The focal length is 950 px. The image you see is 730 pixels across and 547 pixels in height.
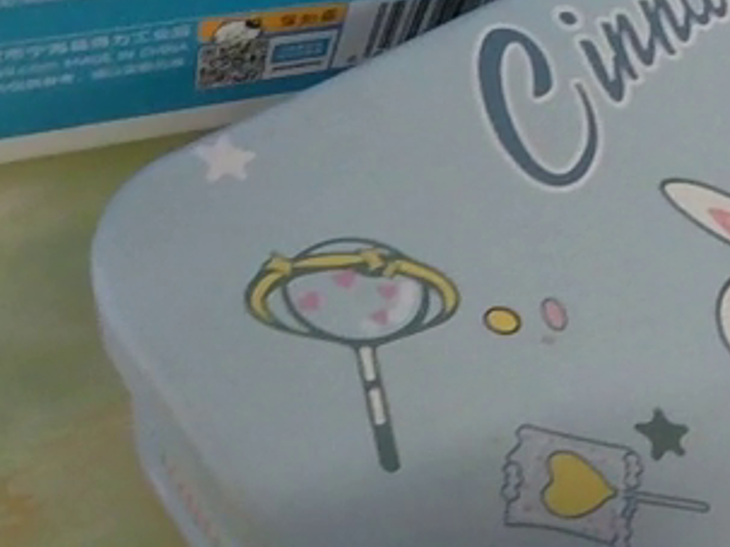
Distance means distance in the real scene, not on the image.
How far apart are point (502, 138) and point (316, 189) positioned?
0.024 meters

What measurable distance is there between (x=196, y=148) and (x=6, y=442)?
0.079 m

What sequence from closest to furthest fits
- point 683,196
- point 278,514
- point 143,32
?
point 278,514 < point 683,196 < point 143,32

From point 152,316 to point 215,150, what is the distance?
0.82 inches

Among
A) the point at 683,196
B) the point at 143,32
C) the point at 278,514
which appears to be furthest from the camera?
the point at 143,32

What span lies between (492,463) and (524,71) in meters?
0.051

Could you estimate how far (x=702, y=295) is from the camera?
10.9 centimetres

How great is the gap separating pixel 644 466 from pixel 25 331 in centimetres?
11.5

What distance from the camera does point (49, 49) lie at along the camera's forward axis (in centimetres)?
14.8

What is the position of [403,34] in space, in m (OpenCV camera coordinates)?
(0.007, -0.044, 0.177)

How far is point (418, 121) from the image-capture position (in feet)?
0.372

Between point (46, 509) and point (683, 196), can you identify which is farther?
point (46, 509)

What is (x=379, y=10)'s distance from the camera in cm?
16.7

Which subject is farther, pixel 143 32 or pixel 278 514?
pixel 143 32

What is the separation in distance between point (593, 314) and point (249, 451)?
41 mm

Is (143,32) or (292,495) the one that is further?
(143,32)

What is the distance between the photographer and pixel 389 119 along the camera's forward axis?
0.113 m

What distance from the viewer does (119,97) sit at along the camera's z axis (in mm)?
166

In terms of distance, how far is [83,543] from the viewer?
0.513ft

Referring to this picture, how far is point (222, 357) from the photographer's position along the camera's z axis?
98 millimetres

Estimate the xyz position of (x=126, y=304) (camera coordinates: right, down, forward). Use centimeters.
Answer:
(-2.4, 0.3, 9.9)

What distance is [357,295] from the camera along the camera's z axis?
0.103m

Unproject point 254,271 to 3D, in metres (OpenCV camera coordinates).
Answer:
(-0.012, 0.000, 0.102)
